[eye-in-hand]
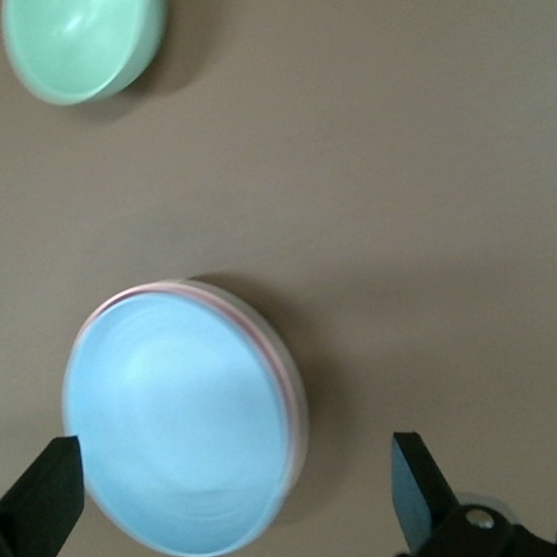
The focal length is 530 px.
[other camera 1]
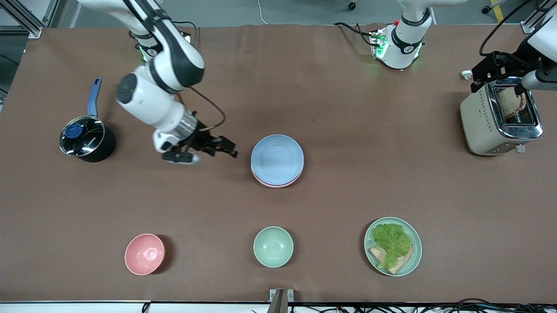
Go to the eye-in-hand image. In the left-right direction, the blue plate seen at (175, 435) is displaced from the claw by 6 cm left.
